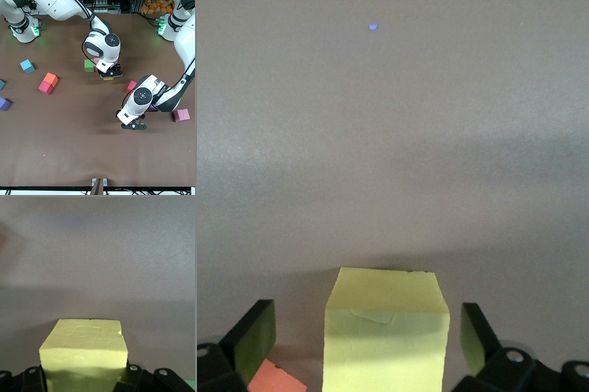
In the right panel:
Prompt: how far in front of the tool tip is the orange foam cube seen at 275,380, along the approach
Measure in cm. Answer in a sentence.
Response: The orange foam cube seen at 275,380 lies ahead of the gripper tips, along the gripper axis, by 4.7cm.

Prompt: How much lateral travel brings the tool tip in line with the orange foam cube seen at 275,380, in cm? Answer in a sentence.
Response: The left-right offset of the orange foam cube seen at 275,380 with respect to the end effector is 6.7cm to the left.

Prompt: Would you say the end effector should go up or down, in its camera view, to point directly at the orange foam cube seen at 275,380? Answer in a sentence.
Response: In image space, the end effector points at the orange foam cube seen at 275,380 after moving down.

